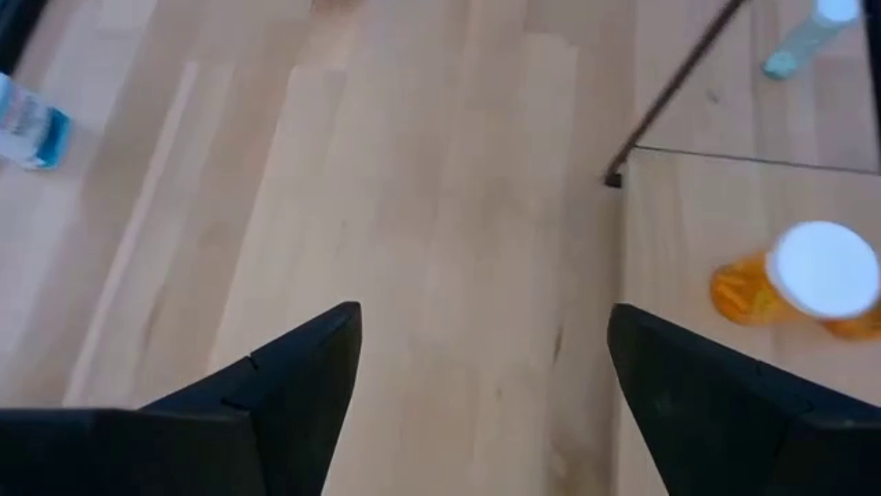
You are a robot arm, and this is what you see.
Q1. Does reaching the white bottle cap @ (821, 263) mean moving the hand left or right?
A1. Right

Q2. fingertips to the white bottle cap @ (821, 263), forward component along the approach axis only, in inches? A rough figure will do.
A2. 4 inches

